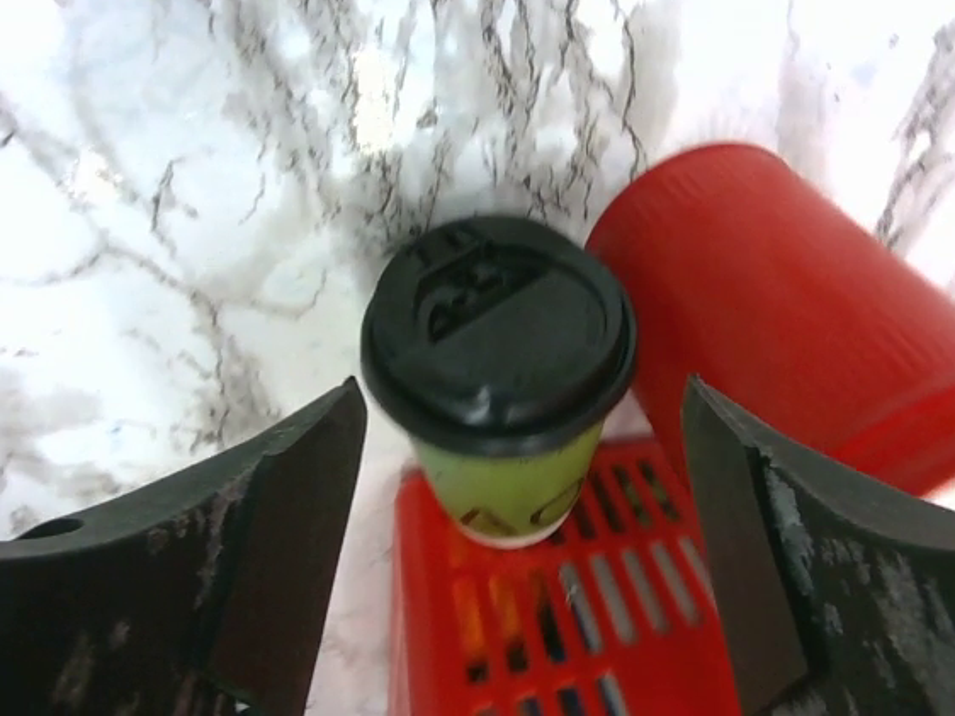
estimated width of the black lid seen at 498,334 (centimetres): 8.5
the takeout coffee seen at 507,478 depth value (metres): 0.215
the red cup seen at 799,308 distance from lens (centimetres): 19.5
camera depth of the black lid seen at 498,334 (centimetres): 20.5
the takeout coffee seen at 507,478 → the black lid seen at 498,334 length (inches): 1.9
